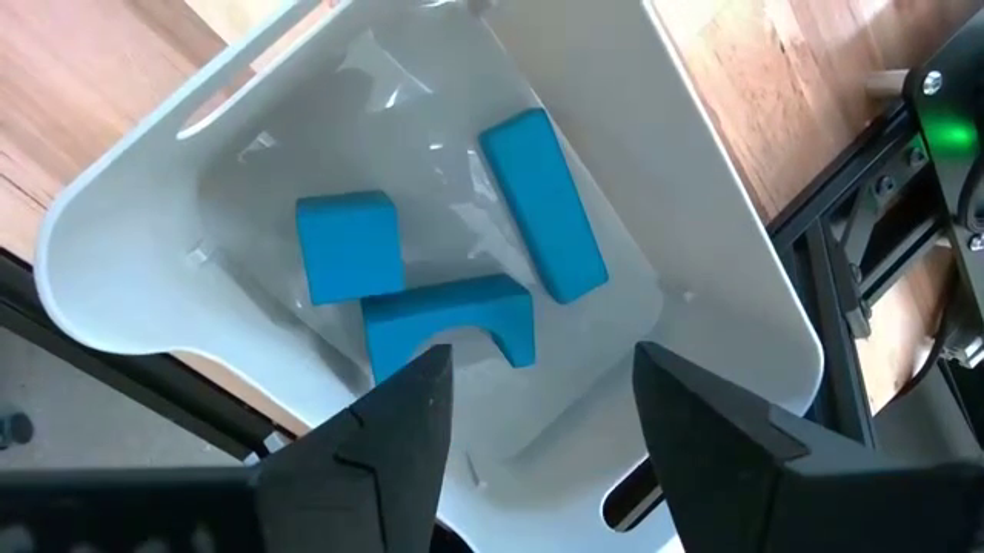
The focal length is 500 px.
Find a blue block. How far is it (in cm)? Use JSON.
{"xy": [520, 146], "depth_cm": 18.0}
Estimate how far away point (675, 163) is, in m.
0.153
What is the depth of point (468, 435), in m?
0.227
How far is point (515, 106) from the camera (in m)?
0.190
